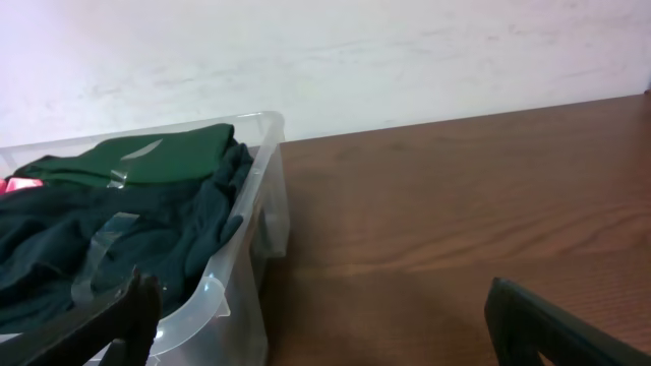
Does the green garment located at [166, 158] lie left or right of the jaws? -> Left
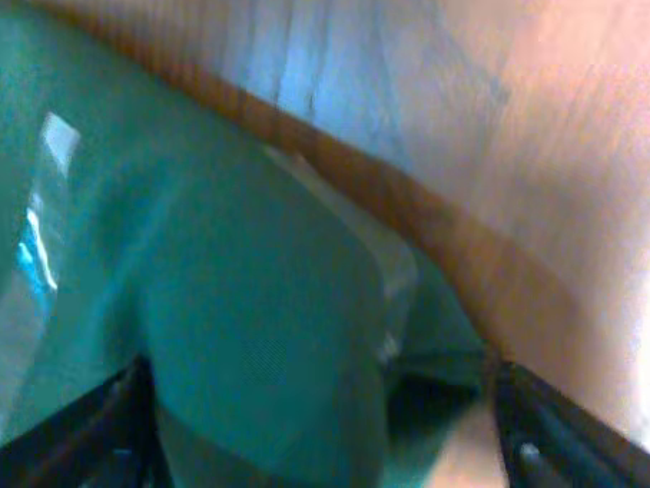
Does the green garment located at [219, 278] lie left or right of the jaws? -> Left
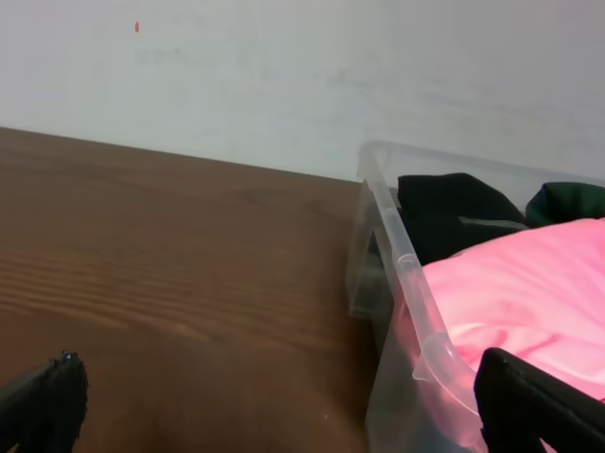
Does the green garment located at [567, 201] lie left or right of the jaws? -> Right
